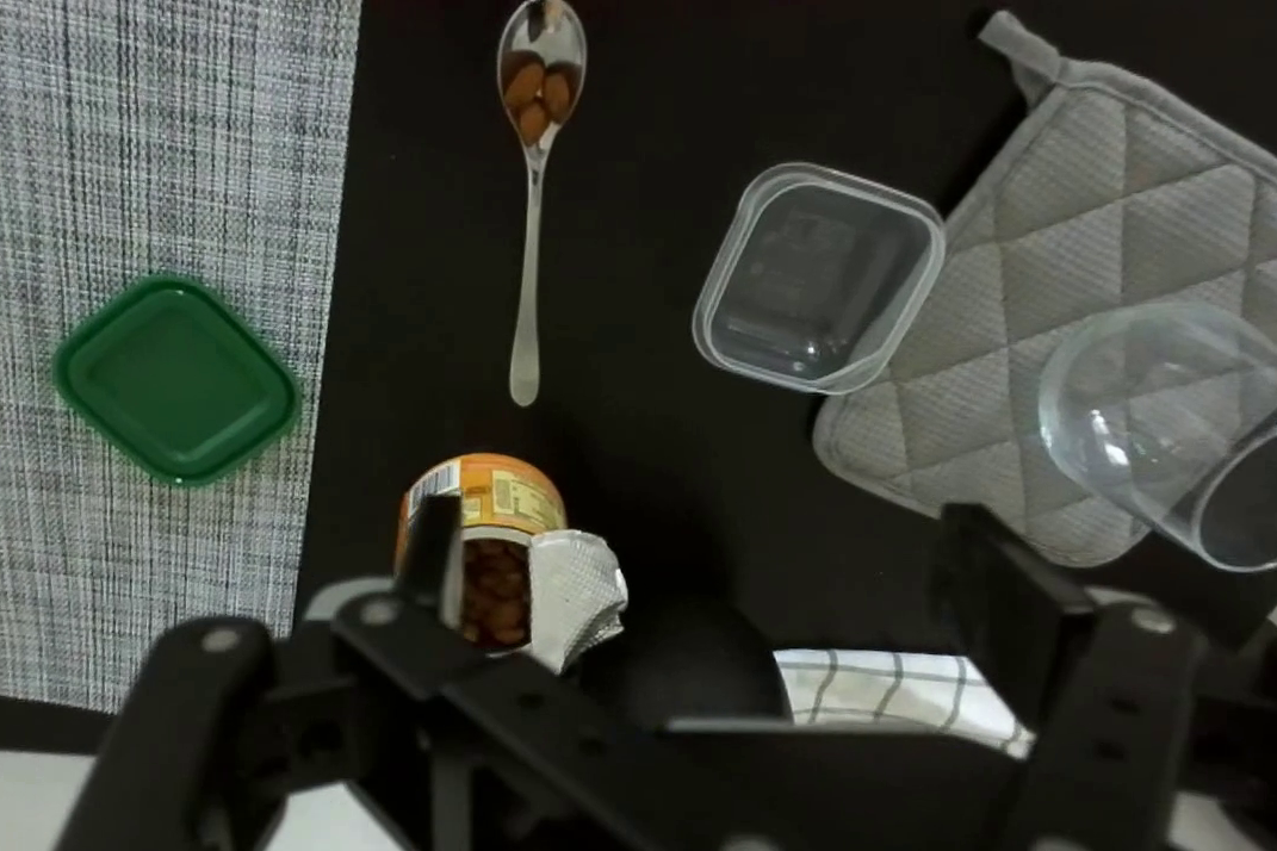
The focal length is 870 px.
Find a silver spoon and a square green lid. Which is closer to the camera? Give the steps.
Silver spoon: at (539, 57), depth ~ 32.9 cm
Square green lid: at (173, 379), depth ~ 39.0 cm
Comparison: 32.9 < 39.0
Closer: silver spoon
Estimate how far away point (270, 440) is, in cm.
40.6
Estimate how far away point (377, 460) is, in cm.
42.5
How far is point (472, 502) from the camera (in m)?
0.388
